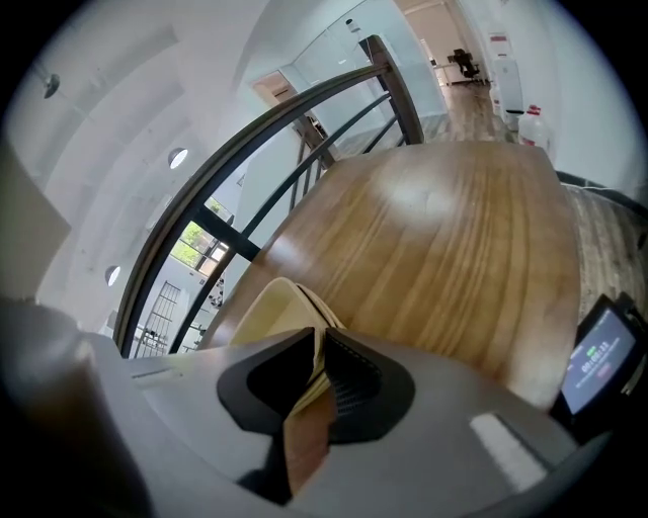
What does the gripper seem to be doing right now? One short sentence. It seems to be gripping or handling some stacked cream-colored containers at the edge of a wooden table.
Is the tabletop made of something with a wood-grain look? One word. Yes
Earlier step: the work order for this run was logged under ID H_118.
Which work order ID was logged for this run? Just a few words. Work order H_118
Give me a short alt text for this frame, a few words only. Fisheye gripper view over wooden table by railing
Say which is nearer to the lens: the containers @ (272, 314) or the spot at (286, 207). Between the spot at (286, 207) and the containers @ (272, 314), the nearer to the camera turns out to be the containers @ (272, 314).
